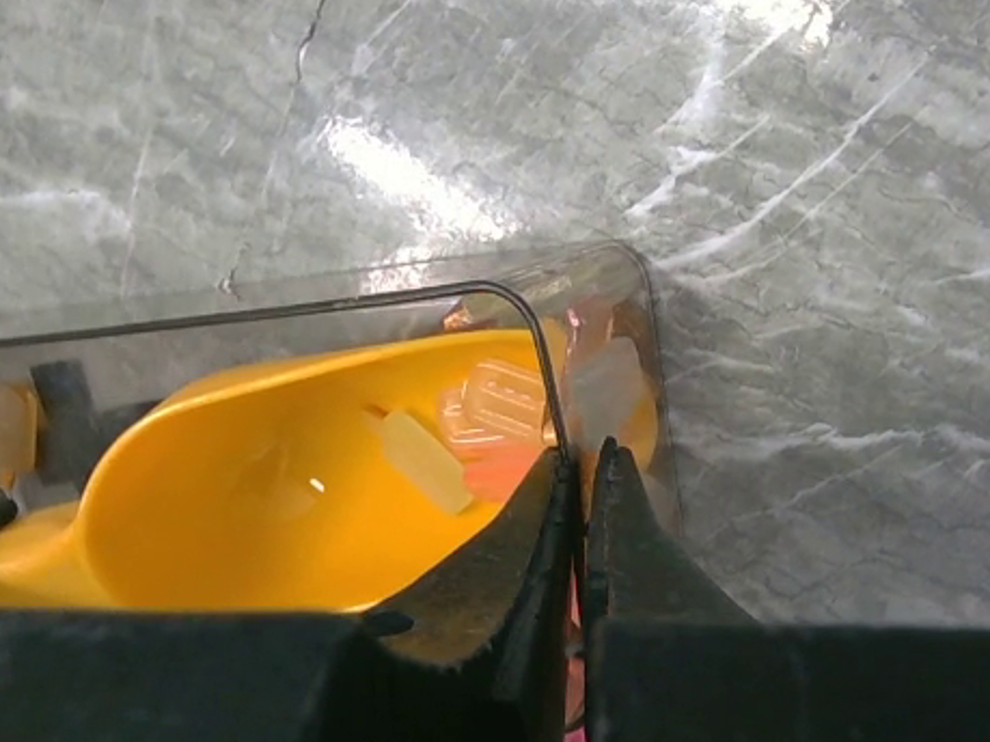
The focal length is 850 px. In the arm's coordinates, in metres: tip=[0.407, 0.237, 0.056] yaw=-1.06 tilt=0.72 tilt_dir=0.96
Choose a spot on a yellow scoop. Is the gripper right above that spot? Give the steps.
Yellow scoop: pixel (251, 495)
Going straight down, the gripper lands at: (645, 415)
Error right in the picture ~ -0.093 m
Error up in the picture ~ -0.026 m
Picture right, in the arm's axes = (cos(yaw), sin(yaw)) = (cos(-1.06), sin(-1.06)) = (0.489, -0.872)
Picture up, in the arm's axes = (-sin(yaw), cos(yaw)) = (0.872, 0.489)
Move = error right * picture right + error up * picture up = -0.093 * (0.489, -0.872) + (-0.026) * (0.872, 0.489) = (-0.068, 0.068) m
New position = tip + move = (0.407, 0.237) + (-0.068, 0.068) = (0.339, 0.305) m
Length of the move = sqrt((-0.068)**2 + 0.068**2) = 0.096 m
Lined up (within 0.02 m)? 0.096 >= 0.02, so no
